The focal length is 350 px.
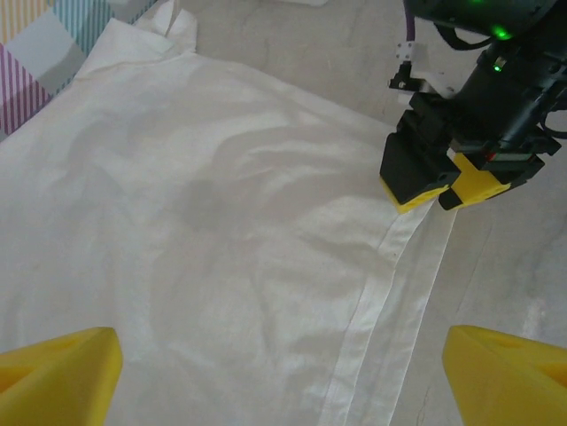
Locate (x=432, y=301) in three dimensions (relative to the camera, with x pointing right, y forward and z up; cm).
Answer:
(13.8, 30.9, -7.8)

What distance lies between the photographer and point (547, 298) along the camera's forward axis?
0.297 m

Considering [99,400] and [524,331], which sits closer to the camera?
[99,400]

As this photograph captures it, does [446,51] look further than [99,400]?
Yes

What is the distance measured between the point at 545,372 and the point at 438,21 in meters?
0.181

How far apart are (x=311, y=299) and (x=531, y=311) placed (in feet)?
0.618

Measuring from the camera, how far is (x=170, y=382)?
30.8cm

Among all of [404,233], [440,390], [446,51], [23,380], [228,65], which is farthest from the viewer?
[228,65]

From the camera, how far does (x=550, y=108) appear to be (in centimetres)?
21.5

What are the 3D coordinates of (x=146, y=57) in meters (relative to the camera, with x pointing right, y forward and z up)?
(-0.203, 0.533, 0.242)

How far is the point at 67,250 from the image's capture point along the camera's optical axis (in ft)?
1.278

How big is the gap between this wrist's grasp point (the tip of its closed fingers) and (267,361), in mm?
233

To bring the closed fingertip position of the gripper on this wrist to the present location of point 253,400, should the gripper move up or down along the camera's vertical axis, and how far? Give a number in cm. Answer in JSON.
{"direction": "down", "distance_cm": 12.2}

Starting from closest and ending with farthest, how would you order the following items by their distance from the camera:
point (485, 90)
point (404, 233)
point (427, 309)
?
point (485, 90)
point (427, 309)
point (404, 233)

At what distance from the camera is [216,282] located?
1.137ft

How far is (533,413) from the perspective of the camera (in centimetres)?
6.3

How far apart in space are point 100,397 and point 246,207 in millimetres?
302

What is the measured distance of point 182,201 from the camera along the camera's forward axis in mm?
399

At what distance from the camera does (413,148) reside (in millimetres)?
265

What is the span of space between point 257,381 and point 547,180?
344mm

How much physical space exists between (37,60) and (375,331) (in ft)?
1.923

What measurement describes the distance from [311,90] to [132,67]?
282 millimetres

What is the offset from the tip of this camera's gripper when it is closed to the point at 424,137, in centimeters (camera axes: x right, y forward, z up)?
(10.5, 15.8, 9.1)

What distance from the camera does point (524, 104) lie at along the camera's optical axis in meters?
0.212

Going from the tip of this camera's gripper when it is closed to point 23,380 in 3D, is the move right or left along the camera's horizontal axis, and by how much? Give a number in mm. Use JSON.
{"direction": "left", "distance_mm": 50}

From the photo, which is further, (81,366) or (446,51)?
(446,51)

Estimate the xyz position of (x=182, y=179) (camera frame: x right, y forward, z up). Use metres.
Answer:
(-0.114, 0.414, 0.041)
